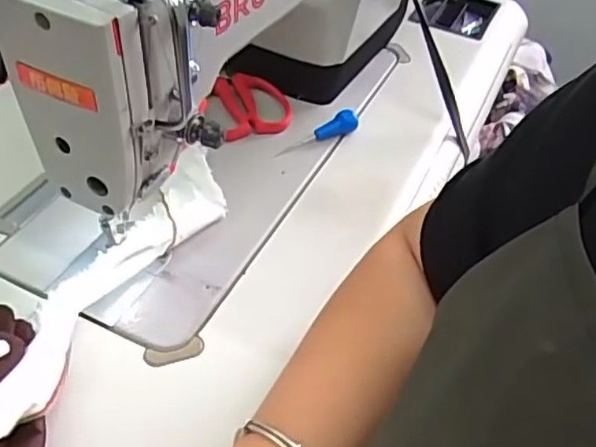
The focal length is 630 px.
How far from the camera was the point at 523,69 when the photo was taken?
1.139 metres

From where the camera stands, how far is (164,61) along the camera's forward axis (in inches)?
15.14

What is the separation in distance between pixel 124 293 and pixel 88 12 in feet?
0.729

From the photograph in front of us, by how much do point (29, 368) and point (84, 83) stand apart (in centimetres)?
17.6

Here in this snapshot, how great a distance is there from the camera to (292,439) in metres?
0.340

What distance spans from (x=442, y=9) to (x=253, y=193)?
437 millimetres

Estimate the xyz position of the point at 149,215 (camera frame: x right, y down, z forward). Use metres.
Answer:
(-0.124, -0.007, 0.532)

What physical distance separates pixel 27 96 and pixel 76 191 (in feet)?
0.247

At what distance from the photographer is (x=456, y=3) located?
2.737ft

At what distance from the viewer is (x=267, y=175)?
585 mm

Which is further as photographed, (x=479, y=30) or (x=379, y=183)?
(x=479, y=30)

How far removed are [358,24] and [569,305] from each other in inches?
17.73

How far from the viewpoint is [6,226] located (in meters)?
0.521

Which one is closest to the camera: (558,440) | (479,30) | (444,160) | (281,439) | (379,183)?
(558,440)

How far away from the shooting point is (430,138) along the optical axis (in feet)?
2.135

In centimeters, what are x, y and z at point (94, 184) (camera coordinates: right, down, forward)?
(-13.6, -2.6, 42.4)

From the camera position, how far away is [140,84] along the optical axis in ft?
1.256

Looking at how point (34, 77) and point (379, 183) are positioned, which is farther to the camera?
point (379, 183)

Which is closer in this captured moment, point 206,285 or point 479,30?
point 206,285

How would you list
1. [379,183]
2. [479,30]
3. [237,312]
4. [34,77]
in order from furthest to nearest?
1. [479,30]
2. [379,183]
3. [237,312]
4. [34,77]

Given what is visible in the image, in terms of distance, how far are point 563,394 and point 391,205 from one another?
32.8 centimetres

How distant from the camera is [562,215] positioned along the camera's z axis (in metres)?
0.259

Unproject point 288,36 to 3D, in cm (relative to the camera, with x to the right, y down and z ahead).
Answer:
(-0.9, -17.2, 57.9)
